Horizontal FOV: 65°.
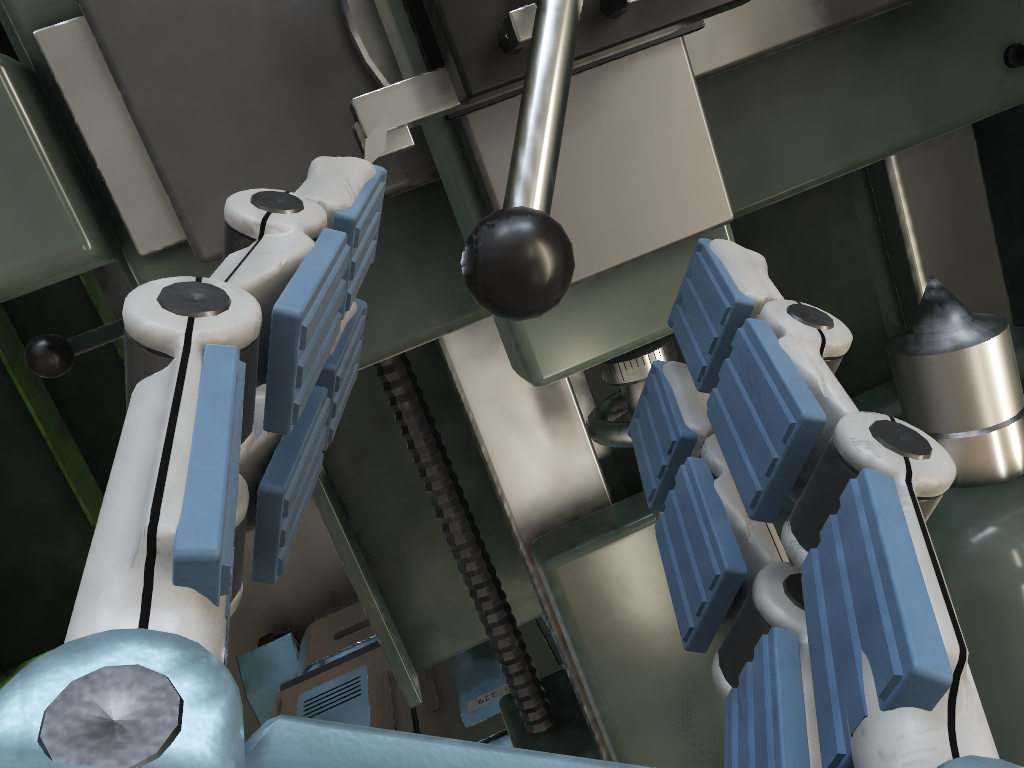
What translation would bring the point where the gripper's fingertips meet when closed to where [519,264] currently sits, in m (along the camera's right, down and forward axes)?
(0.001, -0.022, 0.034)

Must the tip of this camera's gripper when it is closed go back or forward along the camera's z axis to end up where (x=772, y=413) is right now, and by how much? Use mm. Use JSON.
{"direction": "back", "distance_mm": 38}

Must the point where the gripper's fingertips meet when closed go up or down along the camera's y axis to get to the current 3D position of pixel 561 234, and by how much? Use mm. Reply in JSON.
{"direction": "up", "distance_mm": 30}

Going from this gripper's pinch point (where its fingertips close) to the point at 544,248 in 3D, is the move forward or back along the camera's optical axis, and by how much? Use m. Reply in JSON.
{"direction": "forward", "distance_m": 0.035}

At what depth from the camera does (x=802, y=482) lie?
0.117 meters

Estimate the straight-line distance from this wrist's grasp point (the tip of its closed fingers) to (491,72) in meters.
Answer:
0.137

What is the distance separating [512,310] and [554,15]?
0.261 feet

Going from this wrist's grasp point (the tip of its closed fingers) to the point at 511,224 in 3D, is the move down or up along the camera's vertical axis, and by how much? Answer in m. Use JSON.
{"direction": "up", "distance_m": 0.032}

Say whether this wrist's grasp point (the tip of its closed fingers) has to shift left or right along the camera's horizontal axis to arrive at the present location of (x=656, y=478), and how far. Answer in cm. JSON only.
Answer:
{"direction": "right", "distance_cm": 2.7}

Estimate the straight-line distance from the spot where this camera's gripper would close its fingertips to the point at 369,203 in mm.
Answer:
38

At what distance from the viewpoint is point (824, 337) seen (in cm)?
12.5

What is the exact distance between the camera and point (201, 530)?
0.064 m

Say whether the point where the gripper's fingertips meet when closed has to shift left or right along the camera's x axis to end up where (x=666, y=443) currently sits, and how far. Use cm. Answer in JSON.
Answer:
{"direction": "right", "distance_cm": 2.8}

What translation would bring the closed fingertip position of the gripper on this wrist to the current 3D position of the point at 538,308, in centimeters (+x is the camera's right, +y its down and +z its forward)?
(0.5, -1.3, 4.2)

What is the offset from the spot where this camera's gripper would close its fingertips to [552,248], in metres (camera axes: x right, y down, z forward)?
(0.008, -0.026, 0.037)

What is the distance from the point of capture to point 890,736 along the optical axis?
0.070 meters

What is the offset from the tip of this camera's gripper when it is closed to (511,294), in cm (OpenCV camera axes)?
(-0.1, -1.6, 3.7)

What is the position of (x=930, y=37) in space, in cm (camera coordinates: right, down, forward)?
(24.7, -20.4, 47.4)
